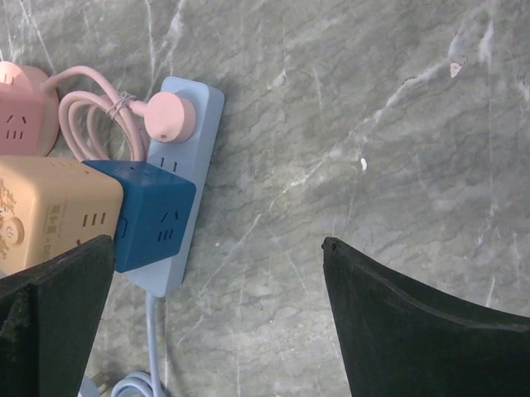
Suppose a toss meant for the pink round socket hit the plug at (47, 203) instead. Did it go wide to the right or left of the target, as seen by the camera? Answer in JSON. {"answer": "left"}
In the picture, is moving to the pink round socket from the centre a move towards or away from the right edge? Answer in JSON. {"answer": "away from"}
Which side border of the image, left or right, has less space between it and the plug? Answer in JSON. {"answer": "left"}
